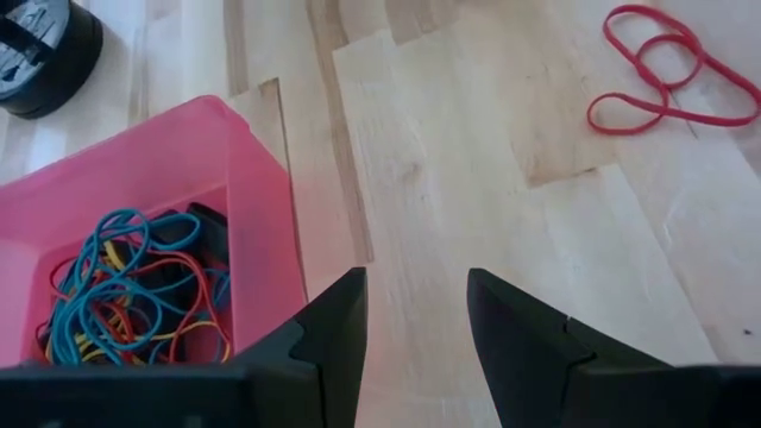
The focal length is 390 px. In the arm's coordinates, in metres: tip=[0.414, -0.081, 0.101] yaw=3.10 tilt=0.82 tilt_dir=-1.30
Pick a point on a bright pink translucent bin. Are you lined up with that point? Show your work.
Bright pink translucent bin: pixel (188, 158)
Spot straight below the gripper: (462, 329)
Error right in the picture ≈ -0.154 m
Error up in the picture ≈ 0.104 m
Picture right, in the arm's axes = (cos(yaw), sin(yaw)) = (cos(3.10), sin(3.10)) = (-0.999, 0.042)
Picture up, in the arm's axes = (-sin(yaw), cos(yaw)) = (-0.042, -0.999)
Move = error right × picture right + error up × picture up = -0.154 × (-0.999, 0.042) + 0.104 × (-0.042, -0.999) = (0.149, -0.110) m
Target = tip + move = (0.414, -0.081) + (0.149, -0.110) = (0.563, -0.191) m
Length of the move = √(0.149² + (-0.110)²) = 0.185 m
Lined up (within 0.02 m)? 0.185 ≥ 0.02, so no
